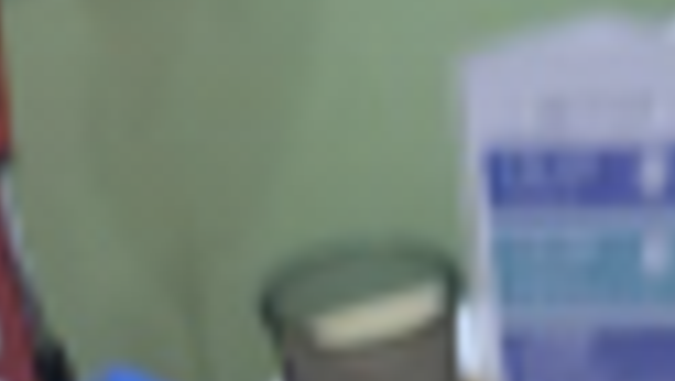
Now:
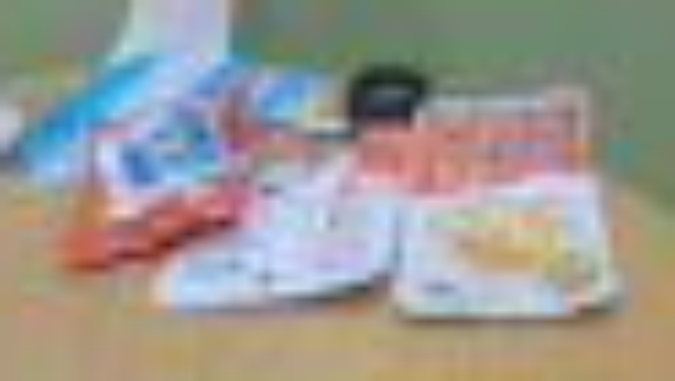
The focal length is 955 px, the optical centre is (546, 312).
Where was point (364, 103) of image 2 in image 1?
out of view
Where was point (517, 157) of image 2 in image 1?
out of view
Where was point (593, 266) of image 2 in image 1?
out of view
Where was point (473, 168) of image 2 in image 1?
out of view
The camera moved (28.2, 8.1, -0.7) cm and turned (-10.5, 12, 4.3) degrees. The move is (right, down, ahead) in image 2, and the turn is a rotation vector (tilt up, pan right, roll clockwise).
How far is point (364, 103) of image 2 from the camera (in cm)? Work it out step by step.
Match in image 1: out of view, so can't triangulate
Depth ≈ 46.9 cm
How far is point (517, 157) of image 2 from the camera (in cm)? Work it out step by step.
Match in image 1: out of view, so can't triangulate
Depth ≈ 42.9 cm
